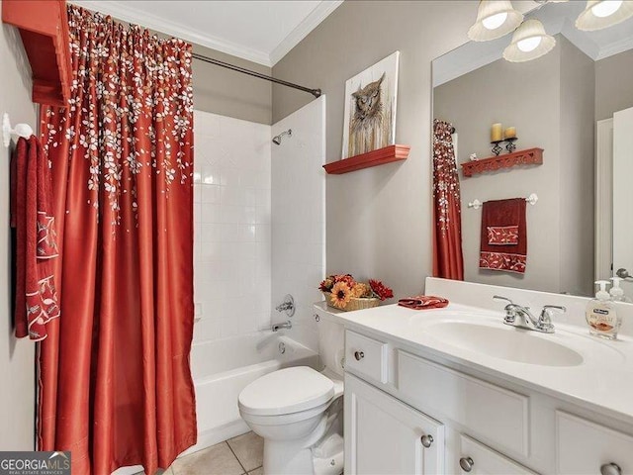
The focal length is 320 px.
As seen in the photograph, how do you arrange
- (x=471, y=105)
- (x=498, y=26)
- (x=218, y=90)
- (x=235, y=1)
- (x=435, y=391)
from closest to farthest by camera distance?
(x=435, y=391) → (x=498, y=26) → (x=471, y=105) → (x=235, y=1) → (x=218, y=90)

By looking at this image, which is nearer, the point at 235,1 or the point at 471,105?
the point at 471,105

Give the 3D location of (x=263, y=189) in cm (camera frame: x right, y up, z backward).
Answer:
(-43, 39, -263)

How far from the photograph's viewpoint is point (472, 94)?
4.32 feet

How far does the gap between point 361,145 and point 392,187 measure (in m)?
0.30

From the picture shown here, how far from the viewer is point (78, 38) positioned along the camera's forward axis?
5.02 feet

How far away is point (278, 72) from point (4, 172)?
2.12 metres

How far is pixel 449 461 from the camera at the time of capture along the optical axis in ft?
2.76

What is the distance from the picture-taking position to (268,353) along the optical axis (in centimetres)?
248

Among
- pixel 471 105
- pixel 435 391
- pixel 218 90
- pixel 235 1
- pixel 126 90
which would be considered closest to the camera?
pixel 435 391

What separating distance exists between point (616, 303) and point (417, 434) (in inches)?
27.4

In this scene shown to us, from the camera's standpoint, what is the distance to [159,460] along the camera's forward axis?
5.32 ft

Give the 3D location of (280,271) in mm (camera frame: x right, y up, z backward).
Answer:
(-284, -269, -2525)

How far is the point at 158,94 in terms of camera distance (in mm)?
1711

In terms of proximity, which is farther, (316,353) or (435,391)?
(316,353)

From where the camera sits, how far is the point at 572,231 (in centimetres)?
105

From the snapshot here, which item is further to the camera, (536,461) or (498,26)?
(498,26)

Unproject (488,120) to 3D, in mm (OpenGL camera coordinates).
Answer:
(676, 462, -1264)

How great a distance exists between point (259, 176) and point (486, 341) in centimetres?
203

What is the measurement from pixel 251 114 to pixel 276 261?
120 cm

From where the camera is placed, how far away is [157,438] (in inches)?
64.0

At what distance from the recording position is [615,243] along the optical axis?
968 millimetres

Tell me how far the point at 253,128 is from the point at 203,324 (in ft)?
5.13
